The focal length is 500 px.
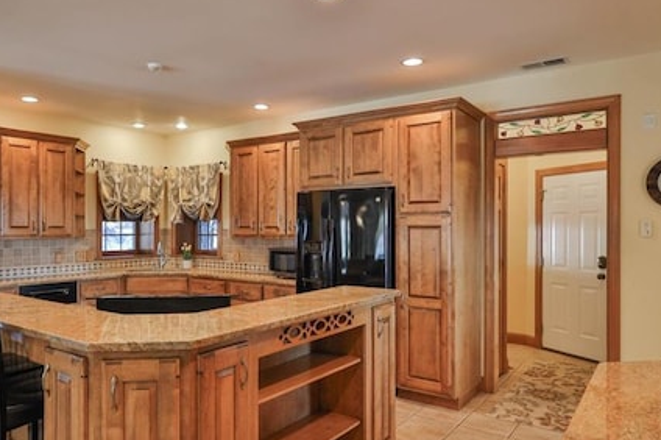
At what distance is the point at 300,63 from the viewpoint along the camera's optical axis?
3795 mm

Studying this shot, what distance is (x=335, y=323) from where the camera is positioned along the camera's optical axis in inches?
99.6

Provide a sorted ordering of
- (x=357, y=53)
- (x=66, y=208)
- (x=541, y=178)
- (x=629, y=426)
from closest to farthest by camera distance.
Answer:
(x=629, y=426), (x=357, y=53), (x=66, y=208), (x=541, y=178)

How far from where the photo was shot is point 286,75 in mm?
4109

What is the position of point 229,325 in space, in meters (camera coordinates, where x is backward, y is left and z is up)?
(-1.94, 0.40, -0.42)

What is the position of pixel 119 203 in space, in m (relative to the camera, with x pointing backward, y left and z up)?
(-5.83, 2.60, 0.20)

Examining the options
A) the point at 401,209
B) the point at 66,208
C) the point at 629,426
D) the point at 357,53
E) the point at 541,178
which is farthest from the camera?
the point at 541,178

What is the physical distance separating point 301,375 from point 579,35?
111 inches

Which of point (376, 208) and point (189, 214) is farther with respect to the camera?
point (189, 214)

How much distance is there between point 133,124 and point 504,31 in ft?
14.3

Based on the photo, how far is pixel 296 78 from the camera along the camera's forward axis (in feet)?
13.8

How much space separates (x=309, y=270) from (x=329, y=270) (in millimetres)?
280

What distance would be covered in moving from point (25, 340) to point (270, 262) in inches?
147

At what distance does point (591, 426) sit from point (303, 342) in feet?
3.95

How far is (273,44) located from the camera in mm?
3385

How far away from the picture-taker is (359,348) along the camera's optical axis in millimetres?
2799

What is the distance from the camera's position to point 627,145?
13.2 ft

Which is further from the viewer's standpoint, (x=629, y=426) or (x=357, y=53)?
(x=357, y=53)

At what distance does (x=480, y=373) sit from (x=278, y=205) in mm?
2565

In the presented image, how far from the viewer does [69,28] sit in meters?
2.94

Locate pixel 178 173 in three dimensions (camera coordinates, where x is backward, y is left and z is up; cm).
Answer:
(-641, 203, 61)

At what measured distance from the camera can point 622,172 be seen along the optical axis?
4045 mm

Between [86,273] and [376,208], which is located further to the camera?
[86,273]
